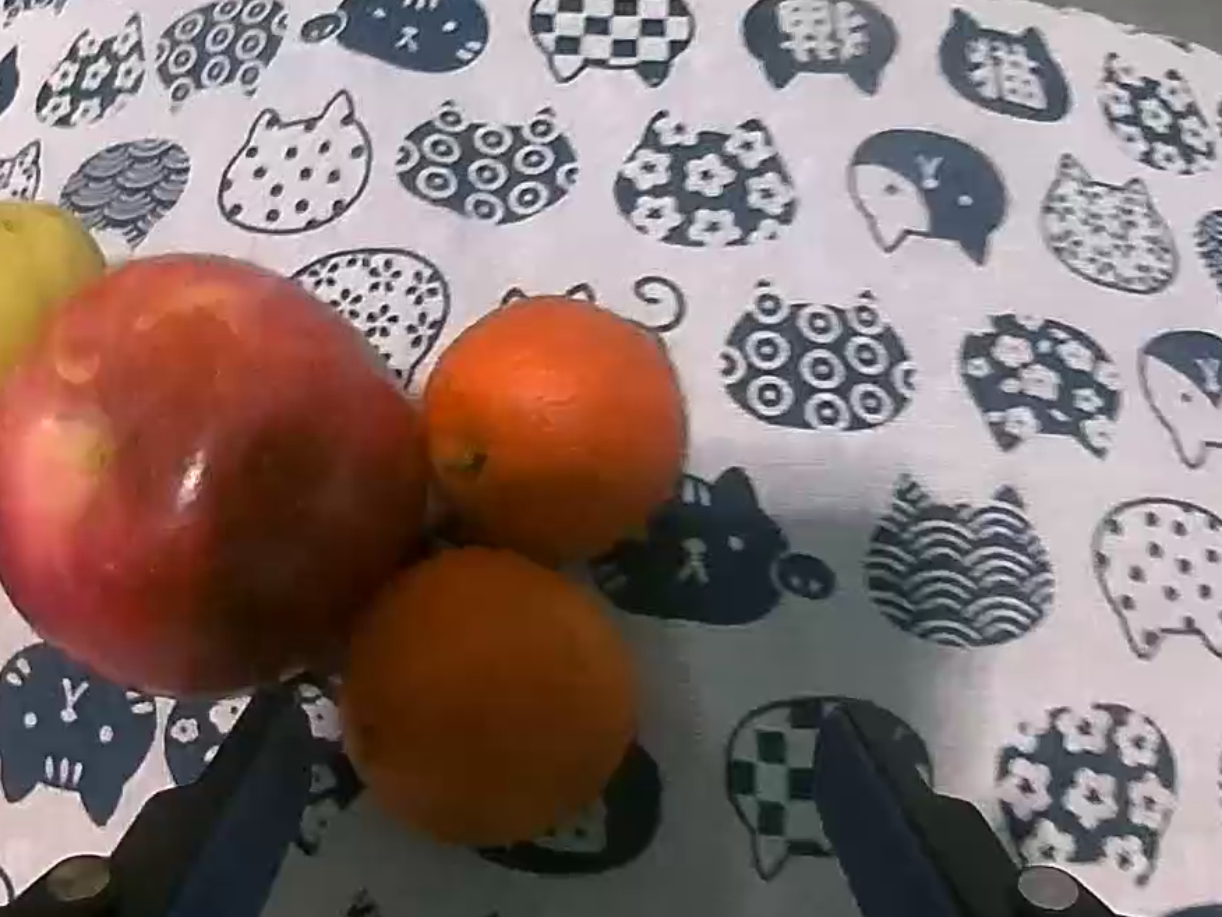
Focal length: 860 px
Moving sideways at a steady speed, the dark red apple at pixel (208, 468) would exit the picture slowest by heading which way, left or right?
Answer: Right.
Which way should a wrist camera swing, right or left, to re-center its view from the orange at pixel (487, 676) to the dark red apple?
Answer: Left.
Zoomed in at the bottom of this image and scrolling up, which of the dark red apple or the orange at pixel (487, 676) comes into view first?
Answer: The orange.
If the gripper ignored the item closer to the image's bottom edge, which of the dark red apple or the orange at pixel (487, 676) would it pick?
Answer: The dark red apple.
